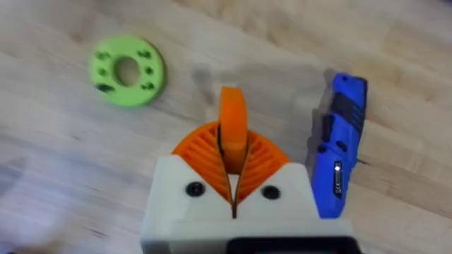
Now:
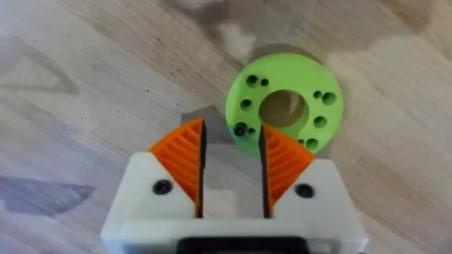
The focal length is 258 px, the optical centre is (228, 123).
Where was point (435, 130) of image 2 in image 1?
[228, 61]
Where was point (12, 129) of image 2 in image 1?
out of view
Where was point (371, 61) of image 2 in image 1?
[172, 30]
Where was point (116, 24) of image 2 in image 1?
[14, 45]
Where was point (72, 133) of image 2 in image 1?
out of view
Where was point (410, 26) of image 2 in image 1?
[185, 5]
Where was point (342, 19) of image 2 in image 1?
[146, 11]
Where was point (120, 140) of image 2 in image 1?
[33, 121]
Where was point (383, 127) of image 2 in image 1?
[197, 67]
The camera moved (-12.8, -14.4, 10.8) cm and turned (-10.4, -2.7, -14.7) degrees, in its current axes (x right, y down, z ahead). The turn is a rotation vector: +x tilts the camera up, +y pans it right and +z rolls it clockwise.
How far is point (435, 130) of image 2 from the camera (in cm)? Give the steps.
Match in image 1: (228, 61)
Lens distortion: small
With the camera's turn undone = (228, 61) rotated by (10.4, 2.7, 14.7) degrees = (263, 13)
Disparity in x = 263 - 435 = -172 px
Pixels from centre = 263 - 228 = 35 px
Depth = (focal length * move right - pixels from centre * move ahead) / disparity = (258 * (-12.8) - 35 * 10.8) / (-172) = (-3302.4 - 378) / (-172) = -3680.4 / (-172) = 21.4 cm
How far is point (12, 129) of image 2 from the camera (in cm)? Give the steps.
Match in image 1: out of view, so can't triangulate
Depth by eye ≈ 23.9 cm
